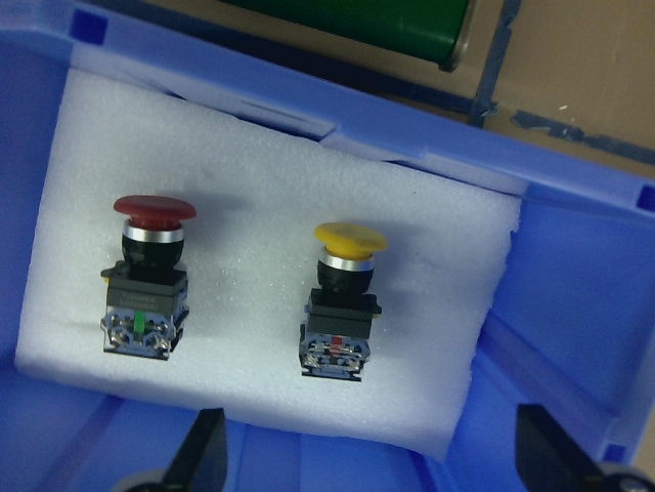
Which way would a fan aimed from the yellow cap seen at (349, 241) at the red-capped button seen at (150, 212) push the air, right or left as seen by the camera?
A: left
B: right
A: left

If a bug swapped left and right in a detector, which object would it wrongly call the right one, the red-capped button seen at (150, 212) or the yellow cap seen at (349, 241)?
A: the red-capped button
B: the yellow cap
A: the red-capped button

